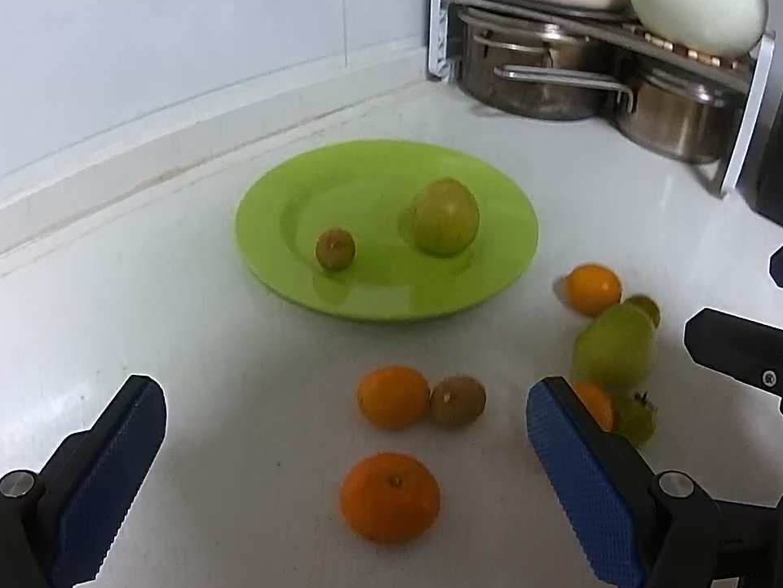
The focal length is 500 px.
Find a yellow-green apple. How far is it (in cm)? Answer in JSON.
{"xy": [444, 216], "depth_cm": 32.6}
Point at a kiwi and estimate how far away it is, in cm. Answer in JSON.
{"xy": [456, 402], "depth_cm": 23.2}
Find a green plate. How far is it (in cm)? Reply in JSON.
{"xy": [499, 214], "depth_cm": 37.0}
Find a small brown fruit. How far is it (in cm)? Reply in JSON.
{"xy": [333, 251], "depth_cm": 32.4}
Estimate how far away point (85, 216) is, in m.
0.41
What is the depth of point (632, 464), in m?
0.07
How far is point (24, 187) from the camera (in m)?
0.37
